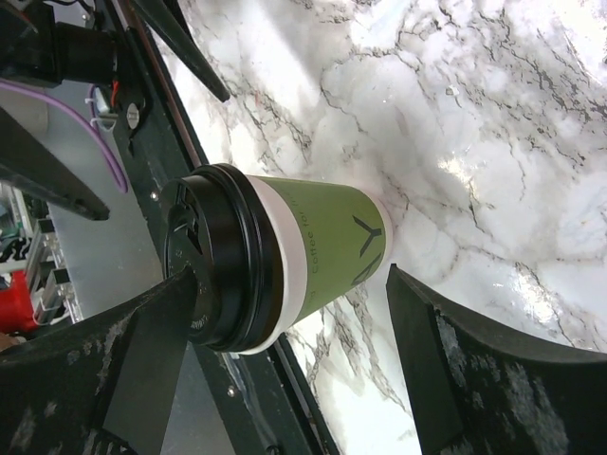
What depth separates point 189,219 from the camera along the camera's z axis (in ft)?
0.538

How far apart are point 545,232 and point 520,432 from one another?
0.487 ft

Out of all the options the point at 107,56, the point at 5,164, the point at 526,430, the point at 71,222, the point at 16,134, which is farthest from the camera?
the point at 71,222

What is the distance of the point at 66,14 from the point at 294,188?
559 mm

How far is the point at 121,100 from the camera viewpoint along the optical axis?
46.2cm

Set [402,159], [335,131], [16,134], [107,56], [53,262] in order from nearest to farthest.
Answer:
1. [16,134]
2. [402,159]
3. [335,131]
4. [107,56]
5. [53,262]

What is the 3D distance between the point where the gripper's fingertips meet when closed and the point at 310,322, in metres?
0.161

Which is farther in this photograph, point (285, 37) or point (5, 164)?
point (285, 37)

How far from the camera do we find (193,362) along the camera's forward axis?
1.428 feet

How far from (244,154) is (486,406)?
29.2cm

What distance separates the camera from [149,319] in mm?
104

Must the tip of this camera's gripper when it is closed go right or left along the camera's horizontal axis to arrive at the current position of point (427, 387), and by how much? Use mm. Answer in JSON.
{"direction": "right", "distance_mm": 39}

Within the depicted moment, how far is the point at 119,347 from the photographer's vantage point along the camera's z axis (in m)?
0.088

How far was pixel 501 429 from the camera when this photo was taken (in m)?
0.066

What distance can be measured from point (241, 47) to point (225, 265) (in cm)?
24.1

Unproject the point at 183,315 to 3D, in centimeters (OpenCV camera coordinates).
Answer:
(-4.4, 3.1, 13.2)

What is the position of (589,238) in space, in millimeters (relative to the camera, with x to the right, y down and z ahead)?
(131, 4, 170)

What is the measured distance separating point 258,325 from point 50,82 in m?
0.417

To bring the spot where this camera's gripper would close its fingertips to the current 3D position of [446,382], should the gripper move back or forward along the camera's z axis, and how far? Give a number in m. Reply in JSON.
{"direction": "back", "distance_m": 0.061}

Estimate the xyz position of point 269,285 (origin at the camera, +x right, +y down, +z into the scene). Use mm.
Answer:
(-14, 22, 147)

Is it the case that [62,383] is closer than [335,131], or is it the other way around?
[62,383]

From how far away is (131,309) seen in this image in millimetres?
101

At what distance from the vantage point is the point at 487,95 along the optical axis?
0.191 m

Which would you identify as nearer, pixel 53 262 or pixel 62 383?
pixel 62 383

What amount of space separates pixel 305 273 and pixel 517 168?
121 millimetres

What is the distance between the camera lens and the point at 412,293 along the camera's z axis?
0.116 metres

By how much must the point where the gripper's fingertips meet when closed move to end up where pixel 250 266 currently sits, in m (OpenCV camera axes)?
(-0.015, -0.005, -0.005)
